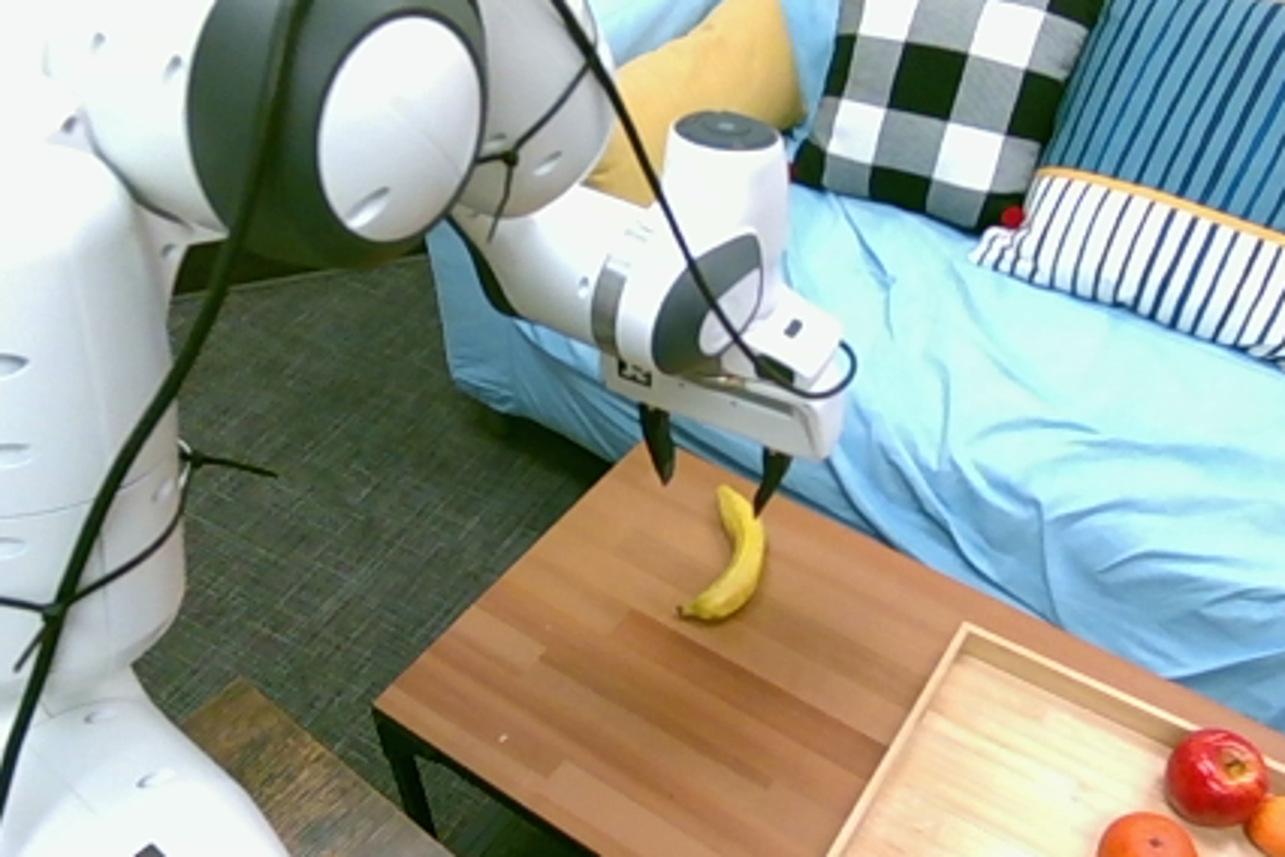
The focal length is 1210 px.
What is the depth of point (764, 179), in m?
0.78
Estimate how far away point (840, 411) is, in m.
0.92
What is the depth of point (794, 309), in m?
0.89
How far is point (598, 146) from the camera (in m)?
0.56
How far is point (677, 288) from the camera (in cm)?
74.8
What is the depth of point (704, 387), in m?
0.95
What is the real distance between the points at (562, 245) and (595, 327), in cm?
5.6
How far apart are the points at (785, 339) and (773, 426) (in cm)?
8.8
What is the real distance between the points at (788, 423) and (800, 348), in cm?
7.6
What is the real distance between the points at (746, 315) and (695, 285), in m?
0.06
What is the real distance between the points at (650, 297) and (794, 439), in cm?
23.2
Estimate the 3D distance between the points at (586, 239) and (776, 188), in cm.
13.0
